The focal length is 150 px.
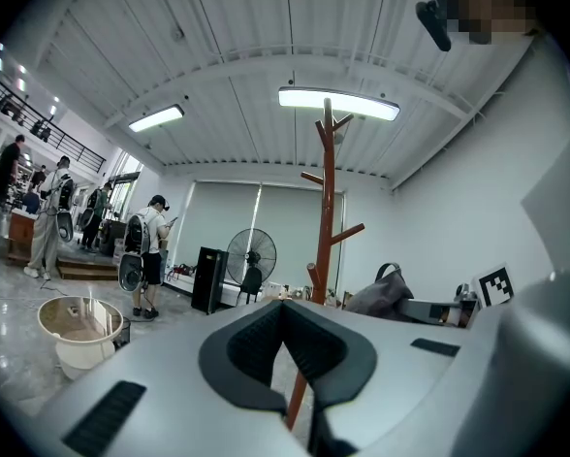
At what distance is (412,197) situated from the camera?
6.891ft

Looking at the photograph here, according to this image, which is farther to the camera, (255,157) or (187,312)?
(255,157)

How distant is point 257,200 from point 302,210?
3.089 feet

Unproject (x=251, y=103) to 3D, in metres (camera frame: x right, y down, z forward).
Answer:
(-0.413, -1.589, 1.497)

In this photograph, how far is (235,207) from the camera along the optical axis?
114.54 inches

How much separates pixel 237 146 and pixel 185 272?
8.448 ft

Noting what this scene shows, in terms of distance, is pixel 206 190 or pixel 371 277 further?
pixel 206 190

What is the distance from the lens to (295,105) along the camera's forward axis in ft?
3.841

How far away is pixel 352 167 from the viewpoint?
249.7 cm

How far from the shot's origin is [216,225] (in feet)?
9.313

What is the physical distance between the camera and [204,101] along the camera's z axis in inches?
56.14

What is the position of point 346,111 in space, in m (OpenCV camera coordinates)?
(0.603, -1.140, 1.144)

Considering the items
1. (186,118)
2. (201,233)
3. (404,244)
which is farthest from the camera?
(201,233)

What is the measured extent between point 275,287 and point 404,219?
8.677ft

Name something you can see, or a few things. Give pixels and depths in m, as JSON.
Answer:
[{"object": "coat stand", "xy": [327, 205], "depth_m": 0.373}]

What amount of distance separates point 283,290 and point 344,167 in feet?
8.265

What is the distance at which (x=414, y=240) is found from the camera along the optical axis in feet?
6.536

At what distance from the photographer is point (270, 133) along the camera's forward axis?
78.80 inches
